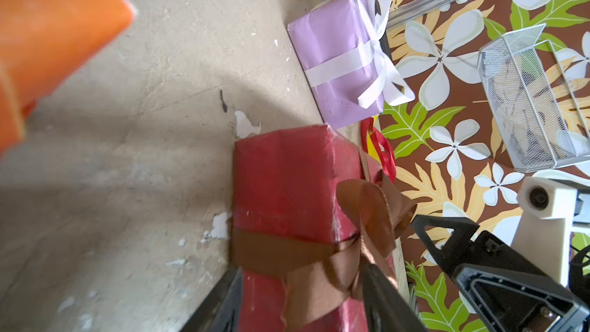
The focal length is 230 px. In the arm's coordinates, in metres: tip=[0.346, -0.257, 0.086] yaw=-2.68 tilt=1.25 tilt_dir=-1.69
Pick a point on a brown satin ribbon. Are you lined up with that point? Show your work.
Brown satin ribbon: at (320, 270)
Going straight down, the gripper lands at: (196, 274)
Error right in the picture ≈ 0.014 m
Error up in the picture ≈ 0.002 m
Picture right, in the arm's axes = (cos(yaw), sin(yaw)) = (cos(-2.68), sin(-2.68)) = (-0.895, -0.445)
Picture up, in the arm's axes = (-sin(yaw), cos(yaw)) = (0.445, -0.895)
Move = error right × picture right + error up × picture up = 0.014 × (-0.895, -0.445) + 0.002 × (0.445, -0.895) = (-0.012, -0.008) m
Goal = tip + move = (0.346, -0.257) + (-0.012, -0.008) = (0.334, -0.265) m
Length of the move = √((-0.012)² + (-0.008)²) = 0.014 m
Lined up (within 0.02 m)? 0.014 < 0.02, so yes
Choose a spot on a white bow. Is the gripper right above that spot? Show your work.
White bow: at (357, 58)
Going straight down, the gripper lands at: (196, 274)
Error right in the picture ≈ 0.104 m
Error up in the picture ≈ 0.201 m
Picture right, in the arm's axes = (cos(yaw), sin(yaw)) = (cos(-2.68), sin(-2.68)) = (-0.895, -0.445)
Picture up, in the arm's axes = (-sin(yaw), cos(yaw)) = (0.445, -0.895)
Move = error right × picture right + error up × picture up = 0.104 × (-0.895, -0.445) + 0.201 × (0.445, -0.895) = (-0.004, -0.226) m
Goal = tip + move = (0.346, -0.257) + (-0.004, -0.226) = (0.342, -0.483) m
Length of the move = √((-0.004)² + (-0.226)²) = 0.226 m
Lined up (within 0.02 m)? 0.226 ≥ 0.02, so no
